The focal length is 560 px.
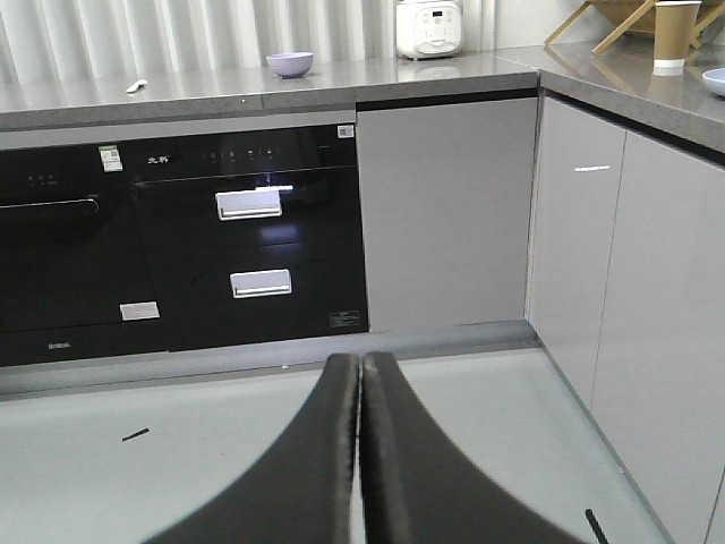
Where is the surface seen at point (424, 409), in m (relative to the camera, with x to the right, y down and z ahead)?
(0.010, 0.026, 0.093)

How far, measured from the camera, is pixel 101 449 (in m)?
1.44

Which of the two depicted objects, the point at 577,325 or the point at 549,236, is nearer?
the point at 577,325

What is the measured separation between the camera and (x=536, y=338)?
1.73 metres

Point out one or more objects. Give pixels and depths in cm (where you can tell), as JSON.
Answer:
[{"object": "bowl", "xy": [291, 64], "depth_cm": 153.1}, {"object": "side counter", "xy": [612, 79]}, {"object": "brown paper cup", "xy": [676, 37], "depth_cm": 121.7}, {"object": "spoon", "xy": [137, 85], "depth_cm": 156.5}, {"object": "wooden rack", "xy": [627, 23], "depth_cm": 146.6}, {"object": "pale plate", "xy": [714, 79]}]

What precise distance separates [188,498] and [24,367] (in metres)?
0.72

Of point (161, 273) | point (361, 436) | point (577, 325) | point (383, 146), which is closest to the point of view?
point (361, 436)

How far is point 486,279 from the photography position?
1.62 m

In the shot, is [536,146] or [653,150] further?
[536,146]

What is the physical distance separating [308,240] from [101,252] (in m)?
0.54

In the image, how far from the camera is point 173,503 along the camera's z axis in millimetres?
1261

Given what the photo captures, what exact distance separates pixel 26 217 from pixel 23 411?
1.883 feet

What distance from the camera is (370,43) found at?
1.94m

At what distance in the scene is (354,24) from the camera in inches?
74.74

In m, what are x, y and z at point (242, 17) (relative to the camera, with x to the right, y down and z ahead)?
(-0.394, -0.779, 1.868)

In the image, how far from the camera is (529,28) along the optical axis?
1918 millimetres

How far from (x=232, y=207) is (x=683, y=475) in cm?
113.4

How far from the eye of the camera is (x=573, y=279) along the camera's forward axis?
130.6cm
